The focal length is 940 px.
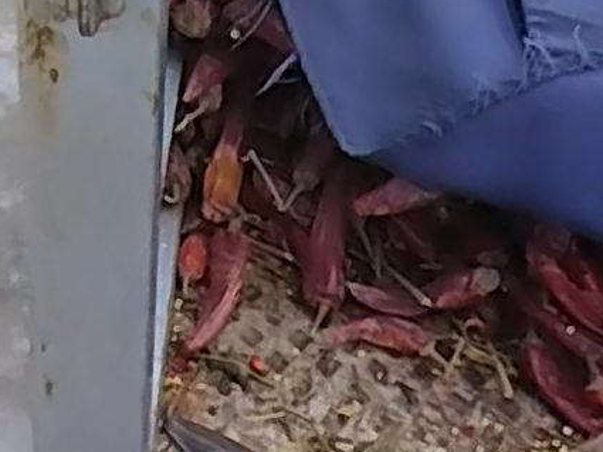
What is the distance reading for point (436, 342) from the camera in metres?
0.515

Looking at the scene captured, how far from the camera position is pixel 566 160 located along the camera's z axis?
469 mm

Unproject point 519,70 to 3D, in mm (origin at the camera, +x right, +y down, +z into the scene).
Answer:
(109, -78, 484)

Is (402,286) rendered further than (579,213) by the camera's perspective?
Yes

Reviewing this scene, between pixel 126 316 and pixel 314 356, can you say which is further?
pixel 314 356

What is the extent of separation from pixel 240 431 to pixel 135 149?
22.1 centimetres

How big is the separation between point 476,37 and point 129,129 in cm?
28.5

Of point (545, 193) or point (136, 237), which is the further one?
point (545, 193)

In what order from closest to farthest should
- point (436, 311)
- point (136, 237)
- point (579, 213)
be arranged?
point (136, 237), point (579, 213), point (436, 311)

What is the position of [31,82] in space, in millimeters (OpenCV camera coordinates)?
(-73, -39, 249)

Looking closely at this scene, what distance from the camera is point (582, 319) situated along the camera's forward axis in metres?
0.490

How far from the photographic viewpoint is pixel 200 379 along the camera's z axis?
47.2 centimetres

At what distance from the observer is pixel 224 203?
58.3cm

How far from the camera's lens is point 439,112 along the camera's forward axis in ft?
1.583

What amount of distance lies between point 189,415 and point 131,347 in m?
0.167

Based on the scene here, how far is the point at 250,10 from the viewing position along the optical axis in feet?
1.815

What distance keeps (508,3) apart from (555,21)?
1.06 inches

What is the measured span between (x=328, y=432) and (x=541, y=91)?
196mm

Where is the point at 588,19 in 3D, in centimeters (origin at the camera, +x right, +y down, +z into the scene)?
(14.7, -10.7, 50.0)

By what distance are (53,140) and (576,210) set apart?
0.297 metres

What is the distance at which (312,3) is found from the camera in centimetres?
53.2

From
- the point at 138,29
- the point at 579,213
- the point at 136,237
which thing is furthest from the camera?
the point at 579,213

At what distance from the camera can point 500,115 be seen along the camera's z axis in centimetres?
47.5
